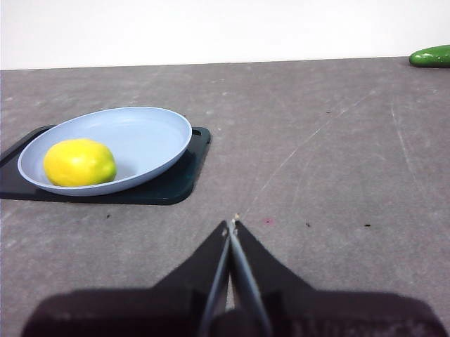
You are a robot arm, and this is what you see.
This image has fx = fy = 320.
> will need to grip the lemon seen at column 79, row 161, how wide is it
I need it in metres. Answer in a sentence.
Side to side, the width of the lemon seen at column 79, row 161 is about 0.069 metres.
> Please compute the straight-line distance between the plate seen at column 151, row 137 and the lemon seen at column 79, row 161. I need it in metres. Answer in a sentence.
Going straight from the plate seen at column 151, row 137 to the lemon seen at column 79, row 161 covers 0.133 metres.
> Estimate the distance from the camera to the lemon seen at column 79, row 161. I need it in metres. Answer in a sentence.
In this image, the depth of the lemon seen at column 79, row 161 is roughly 0.309 metres.
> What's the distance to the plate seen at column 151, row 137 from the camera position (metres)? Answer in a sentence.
From the lens, the plate seen at column 151, row 137 is about 0.431 metres away.
